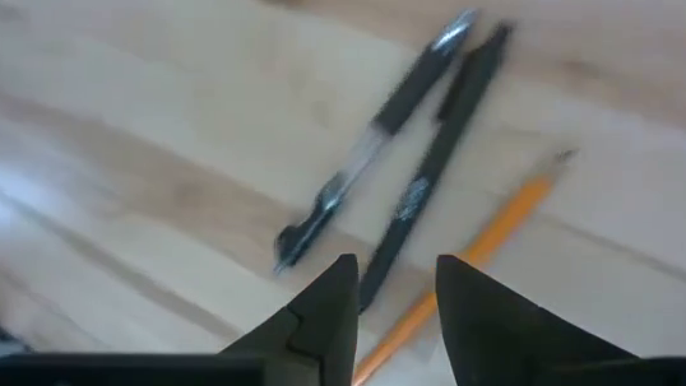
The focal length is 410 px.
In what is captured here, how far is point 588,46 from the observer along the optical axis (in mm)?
136

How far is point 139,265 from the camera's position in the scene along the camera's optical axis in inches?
10.62

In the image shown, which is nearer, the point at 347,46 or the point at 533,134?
the point at 533,134

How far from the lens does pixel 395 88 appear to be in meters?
0.16

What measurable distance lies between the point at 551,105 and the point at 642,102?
0.03 m

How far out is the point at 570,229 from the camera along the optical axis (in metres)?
0.15

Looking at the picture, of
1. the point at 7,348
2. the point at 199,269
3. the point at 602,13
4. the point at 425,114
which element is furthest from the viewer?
the point at 7,348

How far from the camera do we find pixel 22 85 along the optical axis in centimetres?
27.0

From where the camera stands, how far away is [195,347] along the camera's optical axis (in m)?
0.27

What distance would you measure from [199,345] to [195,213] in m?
0.09

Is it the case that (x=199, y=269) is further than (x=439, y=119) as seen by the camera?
Yes

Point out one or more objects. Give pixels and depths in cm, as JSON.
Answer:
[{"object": "orange pencil", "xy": [491, 240], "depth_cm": 16.4}]

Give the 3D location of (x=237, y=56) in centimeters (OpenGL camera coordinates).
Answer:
(-4.9, 6.4, -19.6)

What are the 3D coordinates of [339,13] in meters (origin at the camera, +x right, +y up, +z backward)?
(-0.001, 0.073, -0.170)

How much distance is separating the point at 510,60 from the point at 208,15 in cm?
13.7

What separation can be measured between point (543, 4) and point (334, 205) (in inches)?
4.39

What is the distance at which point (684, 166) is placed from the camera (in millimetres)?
134

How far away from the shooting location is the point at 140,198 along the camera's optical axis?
25.1cm
